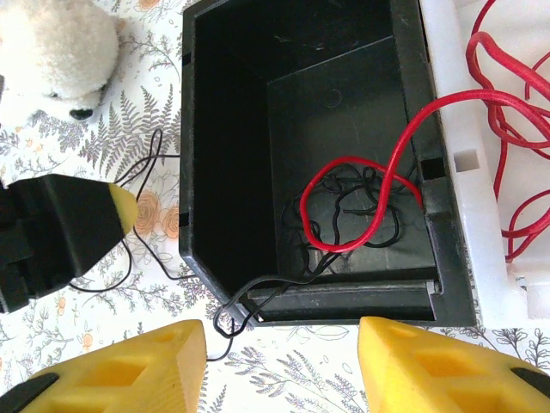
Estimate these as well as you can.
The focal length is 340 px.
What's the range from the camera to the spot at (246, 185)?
About 20.4 cm

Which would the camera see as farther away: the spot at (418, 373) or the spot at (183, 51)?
The spot at (183, 51)

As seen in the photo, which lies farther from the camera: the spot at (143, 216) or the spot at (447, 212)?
The spot at (143, 216)

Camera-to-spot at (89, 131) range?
About 36.2 cm

